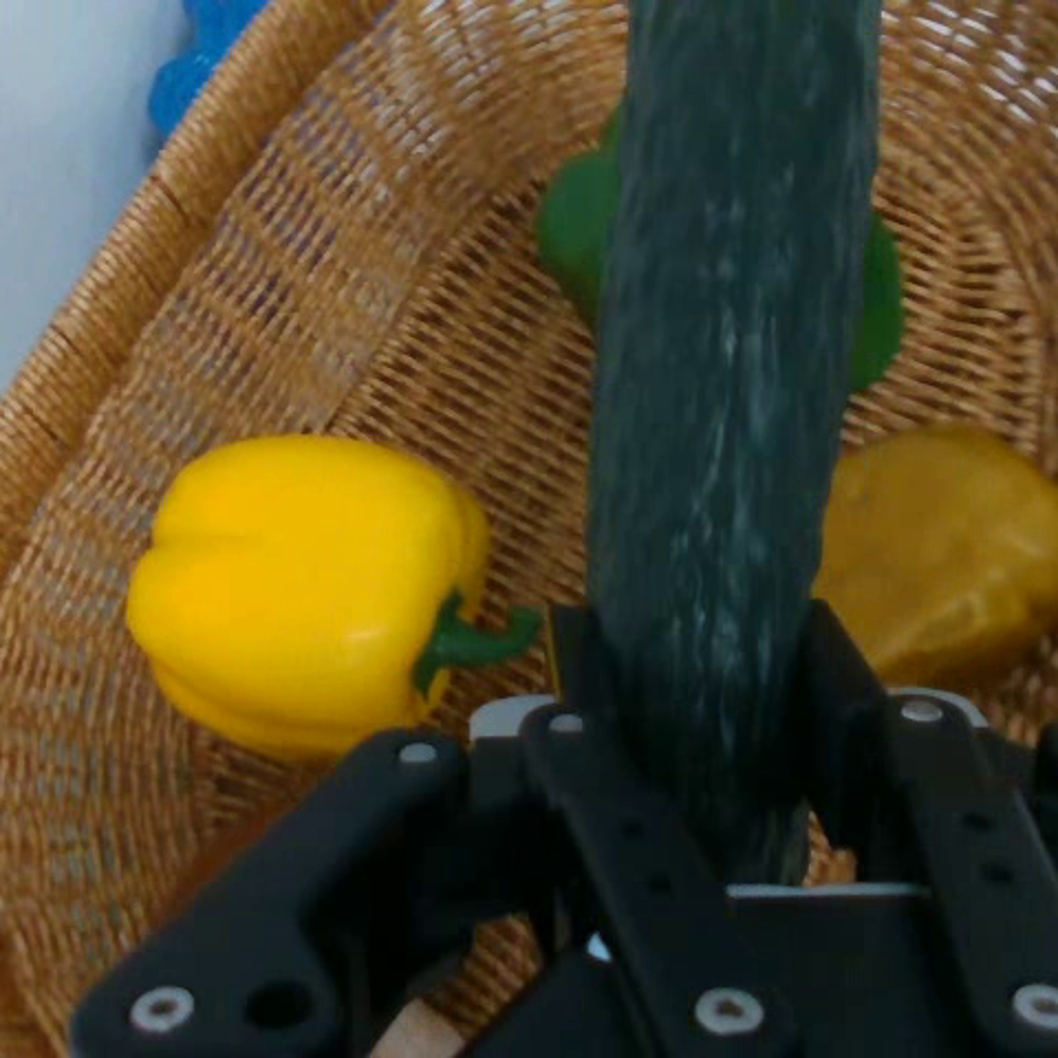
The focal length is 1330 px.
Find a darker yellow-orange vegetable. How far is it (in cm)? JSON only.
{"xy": [951, 554], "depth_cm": 28.2}
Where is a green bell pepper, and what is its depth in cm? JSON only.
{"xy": [580, 217], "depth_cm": 29.1}
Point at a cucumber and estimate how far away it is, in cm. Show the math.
Pixel: (730, 400)
Opposite edges: (593, 416), (839, 441)
Span in pixels = sqrt((839 - 593)^2 + (441 - 416)^2) = 247 px
True span ≈ 3.1 cm
Depth = focal length * true span / span in pixels = 1330 * 3.1 / 247 = 16.7 cm
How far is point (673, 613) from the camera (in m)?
0.17
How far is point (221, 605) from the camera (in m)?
0.30
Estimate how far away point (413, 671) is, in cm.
31.0
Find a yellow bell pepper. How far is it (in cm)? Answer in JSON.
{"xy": [311, 589], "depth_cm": 30.3}
